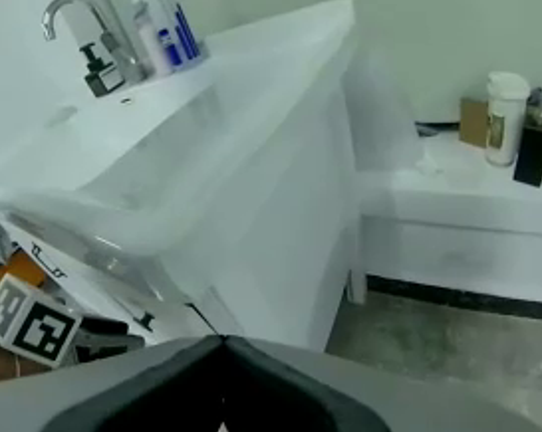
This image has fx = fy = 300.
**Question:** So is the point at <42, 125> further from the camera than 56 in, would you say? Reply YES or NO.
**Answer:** NO

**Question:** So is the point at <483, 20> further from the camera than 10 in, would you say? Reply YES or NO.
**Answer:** YES

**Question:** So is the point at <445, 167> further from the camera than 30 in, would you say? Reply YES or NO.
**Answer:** NO

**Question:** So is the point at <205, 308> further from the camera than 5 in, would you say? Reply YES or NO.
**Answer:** YES

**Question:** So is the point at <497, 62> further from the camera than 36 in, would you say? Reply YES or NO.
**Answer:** NO

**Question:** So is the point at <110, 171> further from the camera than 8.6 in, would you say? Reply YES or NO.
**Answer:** YES

